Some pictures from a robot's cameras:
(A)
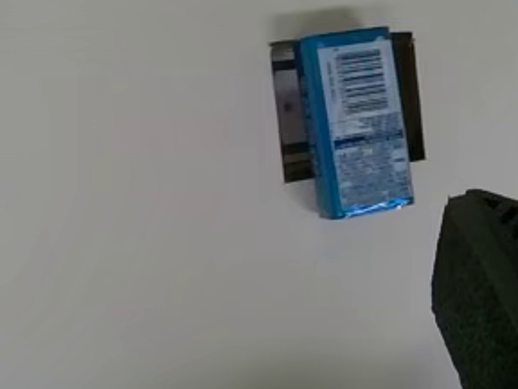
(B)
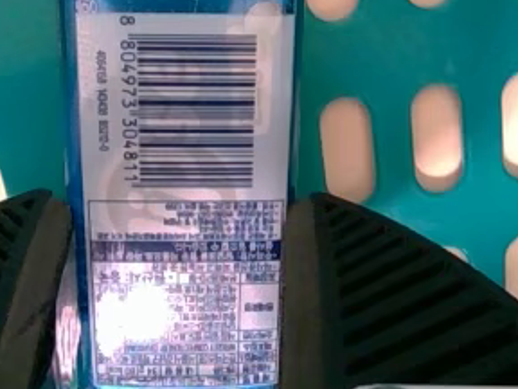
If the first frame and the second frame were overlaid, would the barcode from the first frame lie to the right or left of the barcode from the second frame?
right
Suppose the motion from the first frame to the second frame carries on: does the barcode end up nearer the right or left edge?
left
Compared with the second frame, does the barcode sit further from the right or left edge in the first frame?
left
